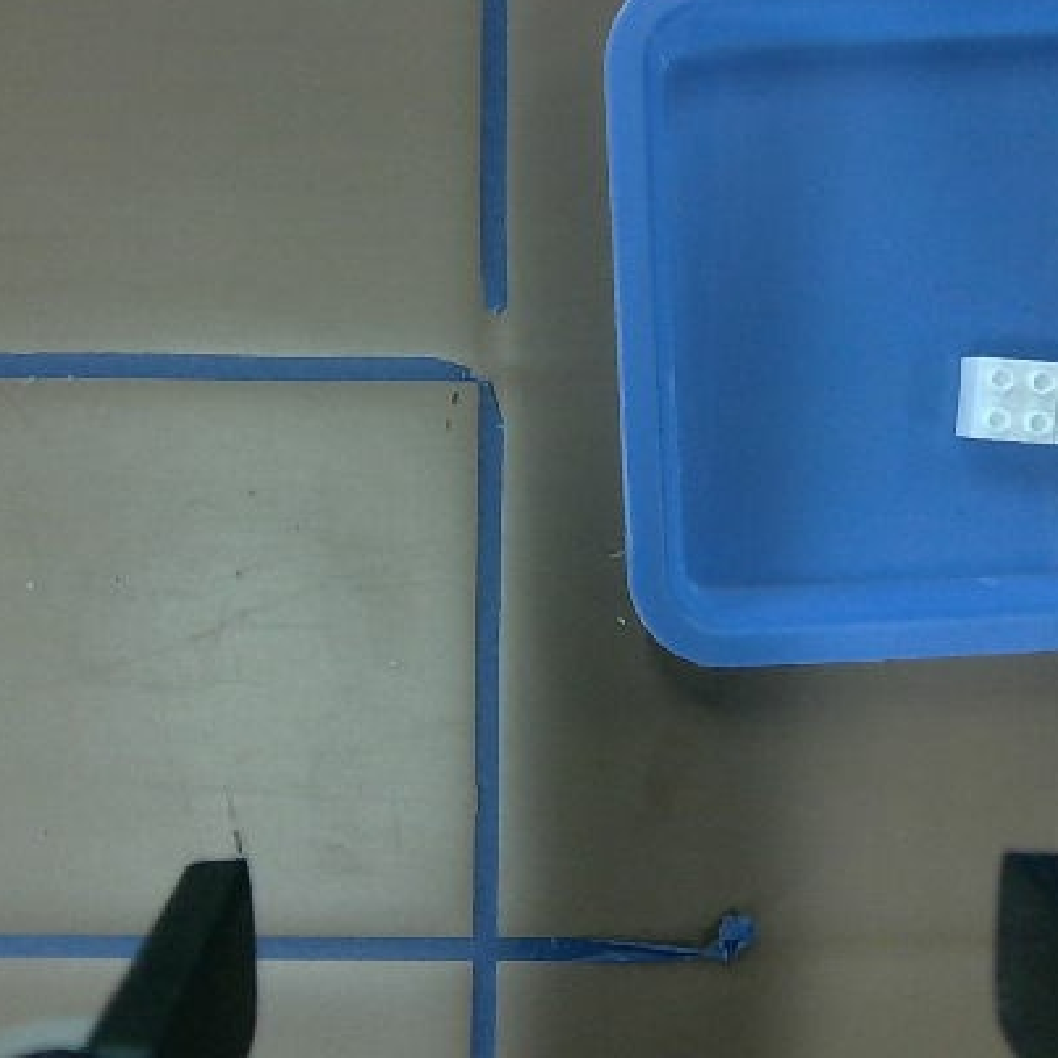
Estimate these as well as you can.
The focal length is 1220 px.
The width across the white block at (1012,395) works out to 3.6 cm.
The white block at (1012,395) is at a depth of 47.6 cm.
